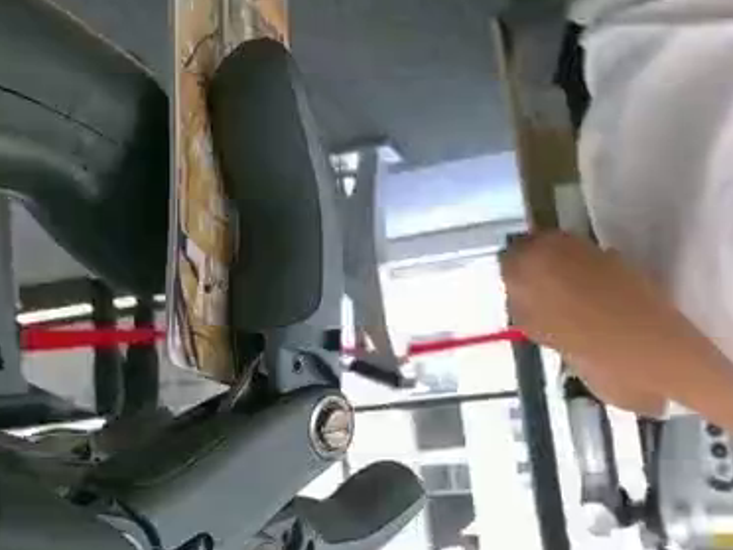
| the point at (x=706, y=32) depth estimate (millimeters) | 873 |
| the point at (x=109, y=4) distance to camera (millimeters) | 2136 |
| the point at (x=716, y=46) camera depth (millimeters) | 871 |
| depth at the point at (x=722, y=50) (millimeters) | 869 |
| camera-to-point at (x=714, y=129) distance (millimeters) | 879 |
